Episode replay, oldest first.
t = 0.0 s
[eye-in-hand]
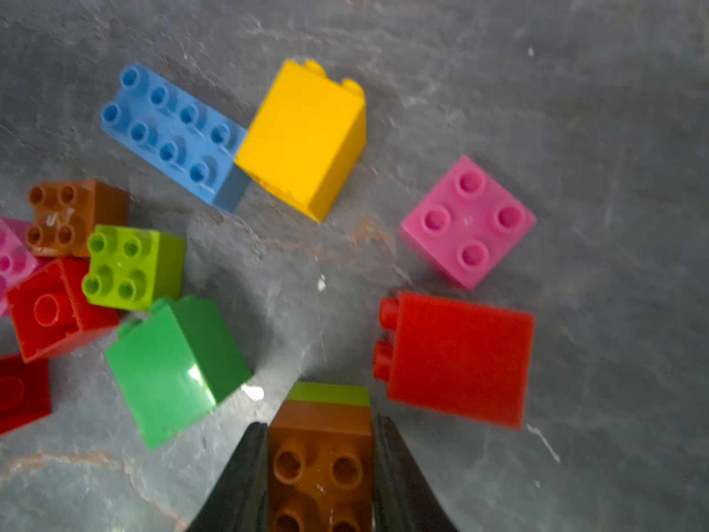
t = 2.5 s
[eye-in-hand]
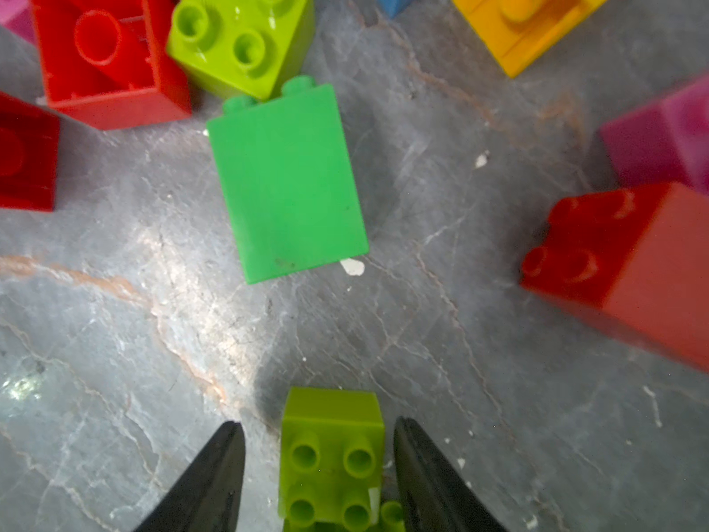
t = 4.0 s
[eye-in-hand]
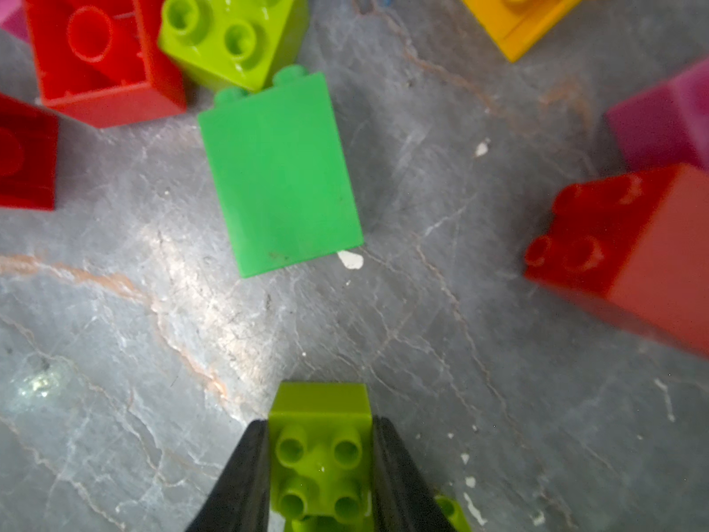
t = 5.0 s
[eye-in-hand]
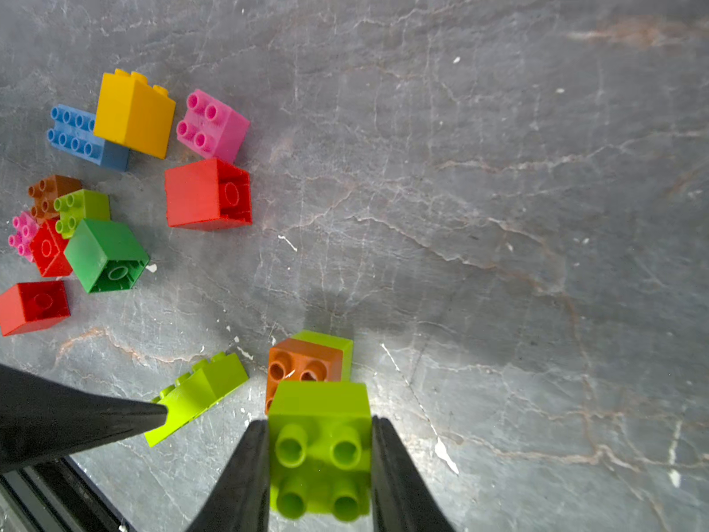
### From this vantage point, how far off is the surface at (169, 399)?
The distance between the lens and the surface at (169, 399) is 0.161 meters.

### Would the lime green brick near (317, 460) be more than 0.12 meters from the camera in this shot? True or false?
false

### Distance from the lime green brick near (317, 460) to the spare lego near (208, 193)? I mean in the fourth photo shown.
The distance from the spare lego near (208, 193) to the lime green brick near (317, 460) is 0.133 meters.

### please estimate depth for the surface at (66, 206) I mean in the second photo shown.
Looking through the camera, the surface at (66, 206) is about 0.094 meters away.

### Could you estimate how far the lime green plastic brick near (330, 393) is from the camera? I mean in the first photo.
The camera sees the lime green plastic brick near (330, 393) at a depth of 0.116 meters.

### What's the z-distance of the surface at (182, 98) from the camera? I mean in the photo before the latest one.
The surface at (182, 98) has a depth from the camera of 0.087 meters.

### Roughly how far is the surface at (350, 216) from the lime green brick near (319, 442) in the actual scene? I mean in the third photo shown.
The real-world distance between the surface at (350, 216) and the lime green brick near (319, 442) is approximately 0.063 meters.

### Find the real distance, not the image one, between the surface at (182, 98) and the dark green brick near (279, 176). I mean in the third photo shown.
Between the surface at (182, 98) and the dark green brick near (279, 176), the distance is 0.050 meters.

